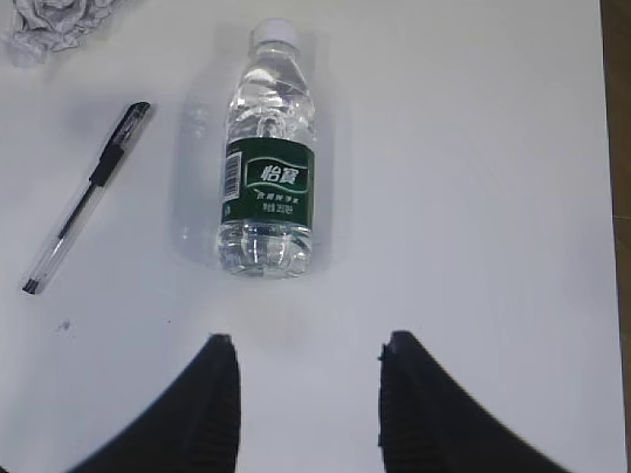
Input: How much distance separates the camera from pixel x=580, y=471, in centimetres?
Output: 39.9 cm
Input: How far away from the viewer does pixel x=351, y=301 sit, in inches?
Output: 16.0 in
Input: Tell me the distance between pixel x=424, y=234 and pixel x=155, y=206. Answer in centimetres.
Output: 19.5 cm
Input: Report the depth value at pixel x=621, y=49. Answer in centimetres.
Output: 129.7 cm
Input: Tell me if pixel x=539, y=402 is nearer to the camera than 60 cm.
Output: yes
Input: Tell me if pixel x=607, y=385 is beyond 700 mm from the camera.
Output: no
